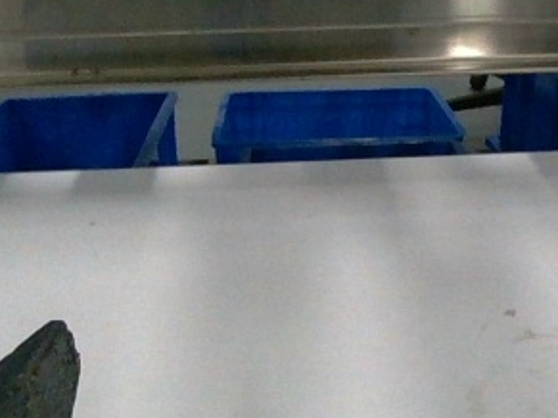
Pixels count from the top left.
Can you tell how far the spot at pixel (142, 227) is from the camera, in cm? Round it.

Depth: 51 centimetres.

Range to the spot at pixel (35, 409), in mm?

Somewhere near 89 millimetres.

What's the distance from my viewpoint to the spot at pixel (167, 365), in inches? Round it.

Roughly 16 inches from the viewpoint.

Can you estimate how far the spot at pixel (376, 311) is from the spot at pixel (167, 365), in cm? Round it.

Best guess: 11 centimetres.

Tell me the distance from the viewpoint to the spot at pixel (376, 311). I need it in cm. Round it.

Around 42 centimetres.

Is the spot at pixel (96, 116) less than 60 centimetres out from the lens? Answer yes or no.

no

